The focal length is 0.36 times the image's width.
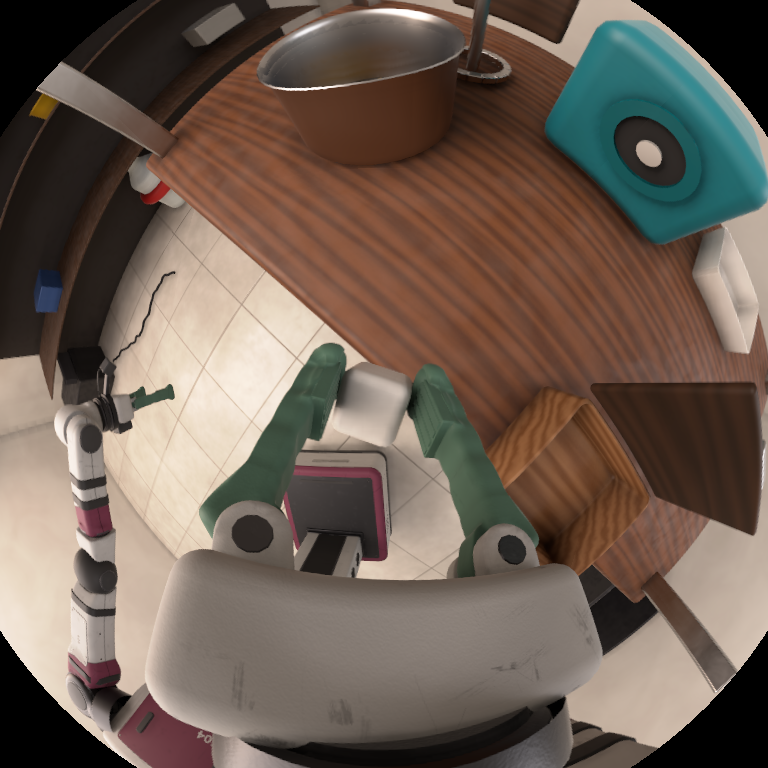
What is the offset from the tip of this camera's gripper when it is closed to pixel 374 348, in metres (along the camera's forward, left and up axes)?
(0.138, 0.006, 0.034)

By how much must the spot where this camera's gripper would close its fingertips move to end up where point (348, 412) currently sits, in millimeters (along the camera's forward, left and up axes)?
(-11, 13, -15)

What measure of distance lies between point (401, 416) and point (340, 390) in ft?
0.099

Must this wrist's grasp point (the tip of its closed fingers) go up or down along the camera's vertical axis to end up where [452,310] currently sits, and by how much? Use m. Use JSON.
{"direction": "up", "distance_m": 0.071}

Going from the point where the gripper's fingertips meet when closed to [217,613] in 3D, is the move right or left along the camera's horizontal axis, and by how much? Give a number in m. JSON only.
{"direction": "left", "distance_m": 0.021}

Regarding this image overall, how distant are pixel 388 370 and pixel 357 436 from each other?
0.037m

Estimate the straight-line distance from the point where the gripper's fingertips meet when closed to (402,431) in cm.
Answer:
97.1

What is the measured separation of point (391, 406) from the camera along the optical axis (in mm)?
121

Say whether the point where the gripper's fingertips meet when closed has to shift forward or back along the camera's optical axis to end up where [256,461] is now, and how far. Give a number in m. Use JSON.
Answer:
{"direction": "back", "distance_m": 0.069}

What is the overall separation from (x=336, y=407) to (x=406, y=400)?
0.108 feet

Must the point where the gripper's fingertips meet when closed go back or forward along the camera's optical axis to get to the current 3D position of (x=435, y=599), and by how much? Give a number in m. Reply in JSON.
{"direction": "back", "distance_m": 0.100}

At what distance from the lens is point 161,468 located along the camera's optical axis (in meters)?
1.298

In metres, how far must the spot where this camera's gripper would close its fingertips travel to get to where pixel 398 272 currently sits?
0.168

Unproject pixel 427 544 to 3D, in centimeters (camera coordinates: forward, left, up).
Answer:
(114.3, -20.6, -76.2)

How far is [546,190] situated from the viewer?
226 millimetres

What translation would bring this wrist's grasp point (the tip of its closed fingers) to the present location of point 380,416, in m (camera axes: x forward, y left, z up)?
(-0.013, -0.001, -0.016)

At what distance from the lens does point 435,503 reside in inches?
43.69

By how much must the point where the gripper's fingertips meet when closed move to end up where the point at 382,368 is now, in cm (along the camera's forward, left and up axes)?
(0.6, -0.2, 0.6)

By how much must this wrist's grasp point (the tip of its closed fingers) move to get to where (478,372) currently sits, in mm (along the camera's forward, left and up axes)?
(129, -98, 10)

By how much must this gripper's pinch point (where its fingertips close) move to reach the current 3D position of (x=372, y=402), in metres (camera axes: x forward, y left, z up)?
(-0.014, 0.002, -0.010)
